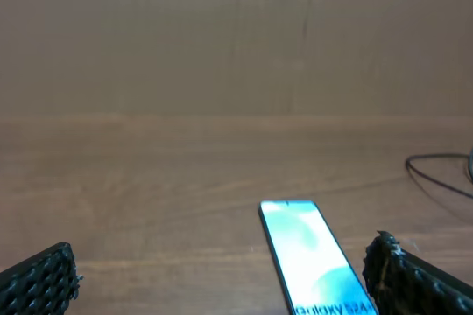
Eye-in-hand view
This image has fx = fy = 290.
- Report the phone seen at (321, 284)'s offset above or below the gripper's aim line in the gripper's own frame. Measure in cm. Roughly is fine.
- down 15 centimetres
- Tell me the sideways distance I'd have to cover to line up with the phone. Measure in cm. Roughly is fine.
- right 10 centimetres
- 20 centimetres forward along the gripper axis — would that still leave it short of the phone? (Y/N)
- N
